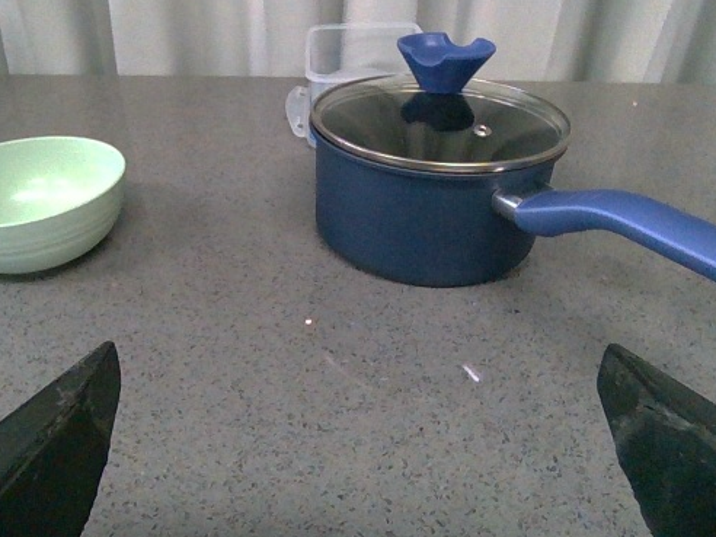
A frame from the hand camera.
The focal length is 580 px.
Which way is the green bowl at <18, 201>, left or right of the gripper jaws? Left.
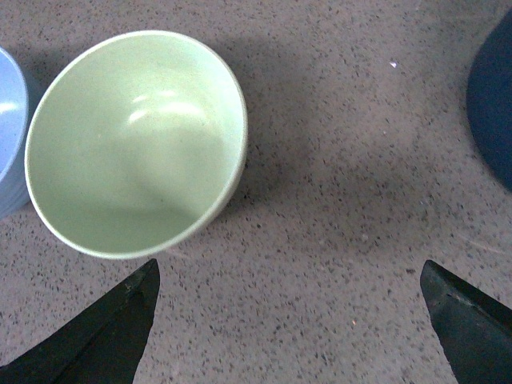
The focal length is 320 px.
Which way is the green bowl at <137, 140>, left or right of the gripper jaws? Left.
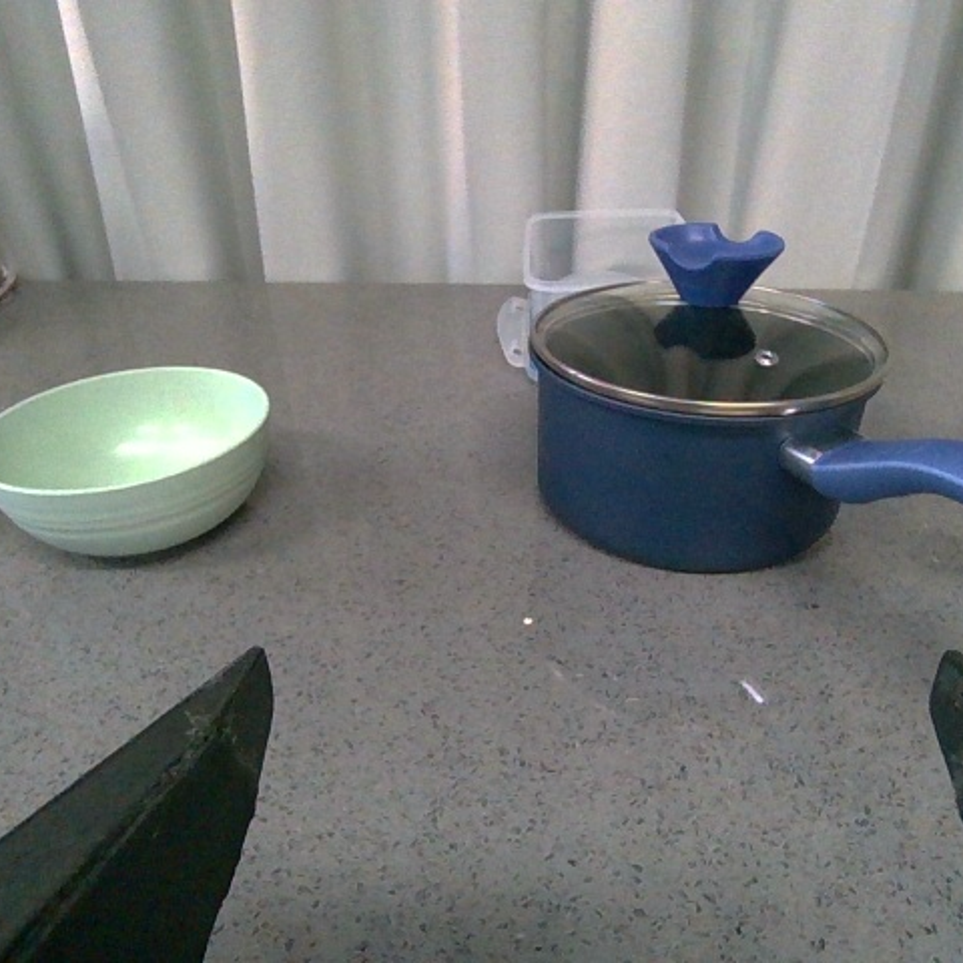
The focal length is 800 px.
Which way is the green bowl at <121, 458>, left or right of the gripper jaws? Left.
